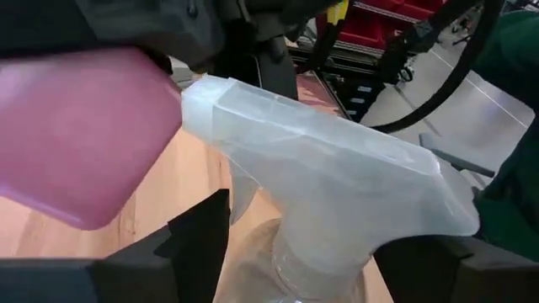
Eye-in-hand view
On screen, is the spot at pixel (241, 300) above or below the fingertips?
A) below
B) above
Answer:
A
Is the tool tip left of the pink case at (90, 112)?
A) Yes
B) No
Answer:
B
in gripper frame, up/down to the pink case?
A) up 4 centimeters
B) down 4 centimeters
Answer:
A
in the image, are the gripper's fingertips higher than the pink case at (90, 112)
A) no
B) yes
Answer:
A
